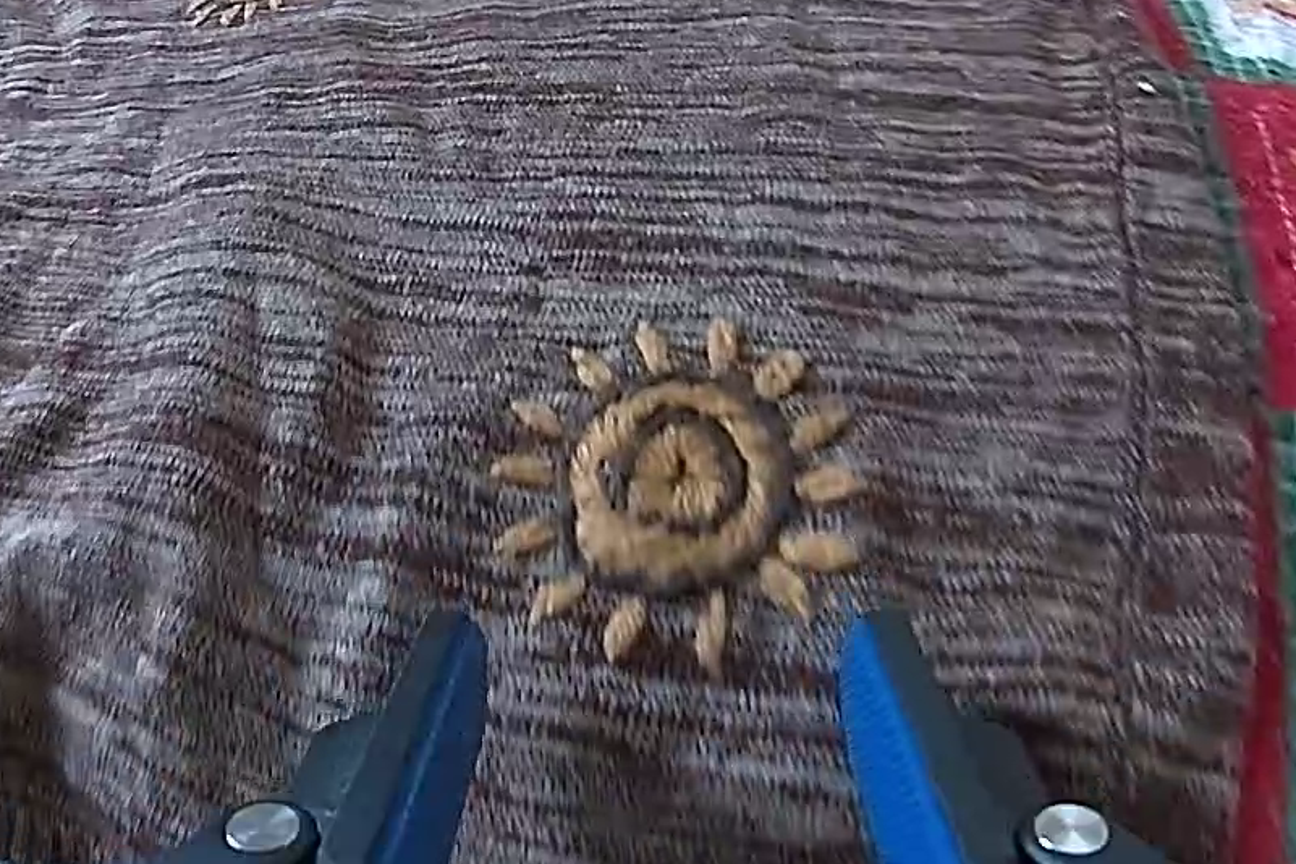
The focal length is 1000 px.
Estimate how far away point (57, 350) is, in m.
0.184
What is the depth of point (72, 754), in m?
0.134
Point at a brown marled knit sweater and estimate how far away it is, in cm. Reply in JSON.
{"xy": [660, 262], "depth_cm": 17.7}
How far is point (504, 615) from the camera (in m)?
0.142
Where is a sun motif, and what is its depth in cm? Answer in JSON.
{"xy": [696, 481], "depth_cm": 15.0}
